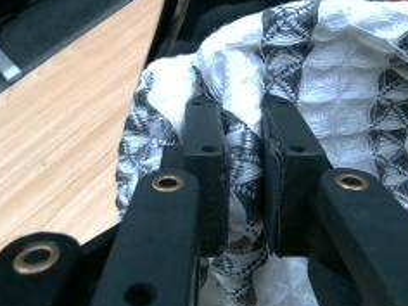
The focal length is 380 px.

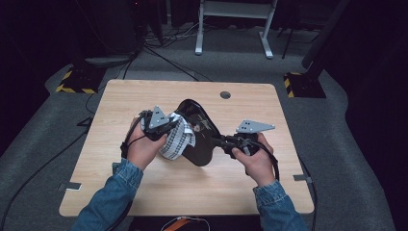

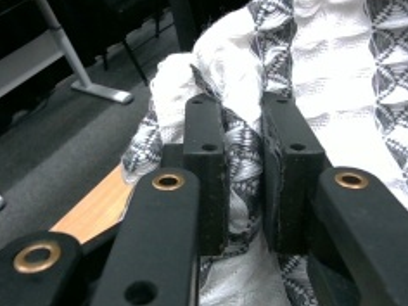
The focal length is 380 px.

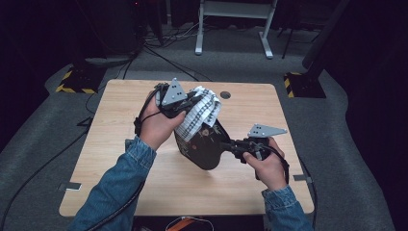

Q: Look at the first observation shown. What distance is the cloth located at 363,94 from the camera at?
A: Its depth is about 11.3 centimetres.
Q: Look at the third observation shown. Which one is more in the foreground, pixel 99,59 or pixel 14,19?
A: Closer: pixel 14,19
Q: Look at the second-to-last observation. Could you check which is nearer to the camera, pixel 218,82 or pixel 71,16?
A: It looks like pixel 218,82 is nearer.
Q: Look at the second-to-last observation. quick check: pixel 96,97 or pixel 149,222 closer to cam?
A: It's pixel 149,222.
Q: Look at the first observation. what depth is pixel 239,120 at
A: Around 9.9 centimetres.
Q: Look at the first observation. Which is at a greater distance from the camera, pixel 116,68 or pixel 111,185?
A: The farther one is pixel 116,68.
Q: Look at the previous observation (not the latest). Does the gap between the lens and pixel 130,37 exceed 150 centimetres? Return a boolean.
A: true
